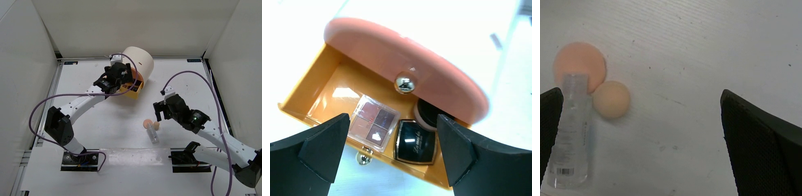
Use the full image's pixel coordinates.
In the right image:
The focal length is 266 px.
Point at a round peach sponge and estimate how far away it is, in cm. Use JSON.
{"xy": [610, 99], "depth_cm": 25.8}
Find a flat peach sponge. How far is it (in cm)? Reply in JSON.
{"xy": [579, 61], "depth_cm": 29.2}
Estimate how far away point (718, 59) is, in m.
0.306
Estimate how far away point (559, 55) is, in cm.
29.6
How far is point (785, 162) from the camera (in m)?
0.077
